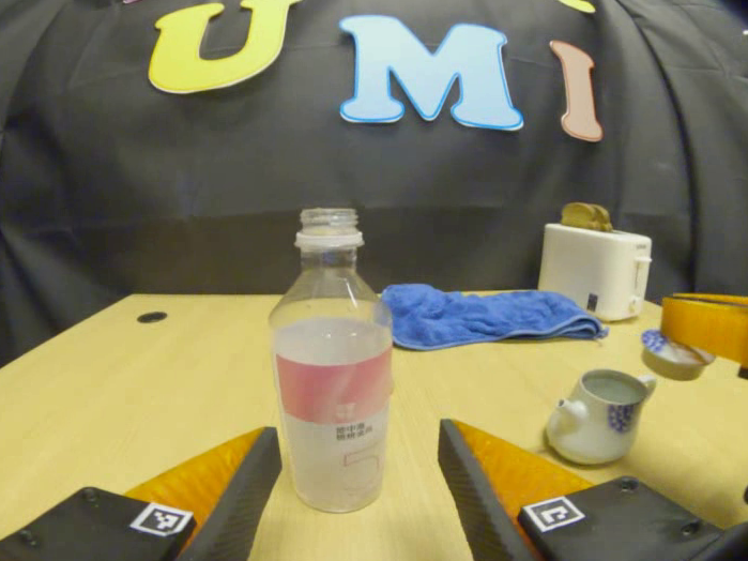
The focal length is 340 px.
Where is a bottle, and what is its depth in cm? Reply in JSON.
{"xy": [331, 317], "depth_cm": 14.7}
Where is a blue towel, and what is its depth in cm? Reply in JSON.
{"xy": [440, 320], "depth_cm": 48.7}
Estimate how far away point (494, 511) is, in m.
0.07
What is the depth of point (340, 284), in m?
0.15
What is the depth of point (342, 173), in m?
0.61
